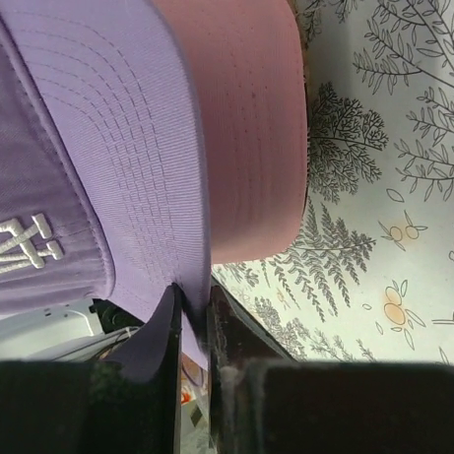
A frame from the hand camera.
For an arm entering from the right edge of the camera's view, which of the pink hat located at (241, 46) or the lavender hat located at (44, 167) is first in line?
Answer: the pink hat
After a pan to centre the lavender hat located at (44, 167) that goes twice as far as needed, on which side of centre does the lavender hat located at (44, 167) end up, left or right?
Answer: right
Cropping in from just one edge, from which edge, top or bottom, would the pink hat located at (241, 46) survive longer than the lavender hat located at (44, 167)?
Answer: bottom
